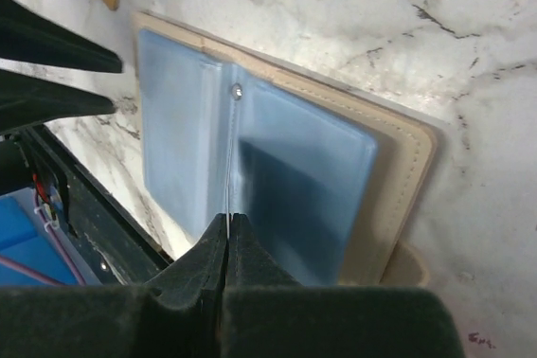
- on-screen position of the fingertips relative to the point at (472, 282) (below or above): Above.
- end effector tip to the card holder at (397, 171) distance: 7 cm.
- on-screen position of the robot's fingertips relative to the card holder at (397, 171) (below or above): Below.
